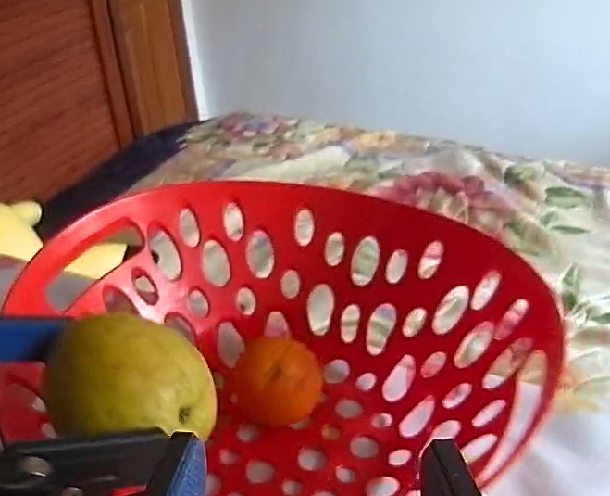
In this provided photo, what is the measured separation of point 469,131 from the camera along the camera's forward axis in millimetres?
1948

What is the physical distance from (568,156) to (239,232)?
1.791 m

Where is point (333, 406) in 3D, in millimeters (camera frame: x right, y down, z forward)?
(16, 87, 307)

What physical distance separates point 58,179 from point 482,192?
32.98 inches

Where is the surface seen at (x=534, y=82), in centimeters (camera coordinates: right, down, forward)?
(76.1, -56.6, 174.4)

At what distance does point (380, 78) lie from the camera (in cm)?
198.6

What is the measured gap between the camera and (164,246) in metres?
0.325

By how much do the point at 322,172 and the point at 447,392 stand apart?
35.95 inches

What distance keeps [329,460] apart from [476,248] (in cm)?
13.0

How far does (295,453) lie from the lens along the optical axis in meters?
0.282

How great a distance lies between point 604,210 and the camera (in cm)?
95.4

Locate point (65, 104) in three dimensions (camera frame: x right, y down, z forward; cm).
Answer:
(-48.7, -30.0, 106.7)

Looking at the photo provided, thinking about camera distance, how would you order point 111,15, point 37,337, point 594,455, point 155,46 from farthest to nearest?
1. point 155,46
2. point 111,15
3. point 594,455
4. point 37,337

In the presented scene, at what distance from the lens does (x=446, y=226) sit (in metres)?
0.293

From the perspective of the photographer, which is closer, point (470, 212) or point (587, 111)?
point (470, 212)

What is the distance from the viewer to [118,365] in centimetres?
17.4

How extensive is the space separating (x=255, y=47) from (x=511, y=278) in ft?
6.749

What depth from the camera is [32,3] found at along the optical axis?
930 mm

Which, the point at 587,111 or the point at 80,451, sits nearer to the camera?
the point at 80,451

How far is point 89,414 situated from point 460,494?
124mm

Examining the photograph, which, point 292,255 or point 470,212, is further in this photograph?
point 470,212

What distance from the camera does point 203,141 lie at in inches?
49.65

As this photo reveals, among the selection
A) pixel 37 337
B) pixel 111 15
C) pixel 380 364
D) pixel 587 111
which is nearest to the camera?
pixel 37 337
